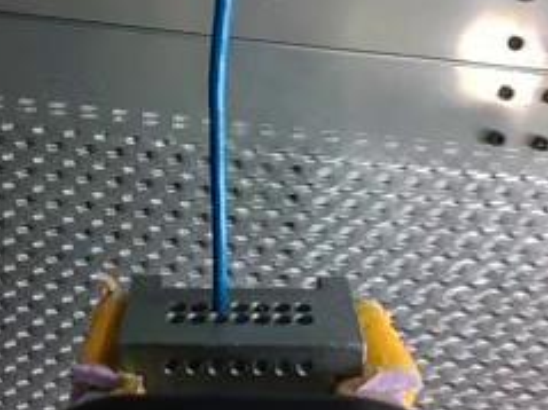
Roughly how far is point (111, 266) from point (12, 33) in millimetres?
167

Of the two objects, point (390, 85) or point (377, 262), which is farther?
point (377, 262)

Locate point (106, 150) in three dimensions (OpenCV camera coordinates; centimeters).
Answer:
(-11.1, -3.7, 45.2)

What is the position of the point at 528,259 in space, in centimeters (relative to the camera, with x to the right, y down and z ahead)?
(17.6, 3.8, 49.0)

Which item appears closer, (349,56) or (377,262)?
(349,56)

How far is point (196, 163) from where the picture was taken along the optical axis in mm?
458

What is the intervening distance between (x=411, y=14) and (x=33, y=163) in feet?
0.858

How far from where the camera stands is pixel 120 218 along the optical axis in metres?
0.466

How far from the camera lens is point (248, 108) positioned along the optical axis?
449 mm

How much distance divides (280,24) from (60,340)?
270 mm

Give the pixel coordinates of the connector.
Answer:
(237, 321)

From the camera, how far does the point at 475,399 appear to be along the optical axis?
1.711ft

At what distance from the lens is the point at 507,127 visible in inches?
18.16

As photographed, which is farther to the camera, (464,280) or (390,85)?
(464,280)

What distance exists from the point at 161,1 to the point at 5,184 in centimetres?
16.1

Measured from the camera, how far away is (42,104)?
441 mm

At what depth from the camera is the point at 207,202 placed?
0.466 meters

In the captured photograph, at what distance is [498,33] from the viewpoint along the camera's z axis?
443 mm
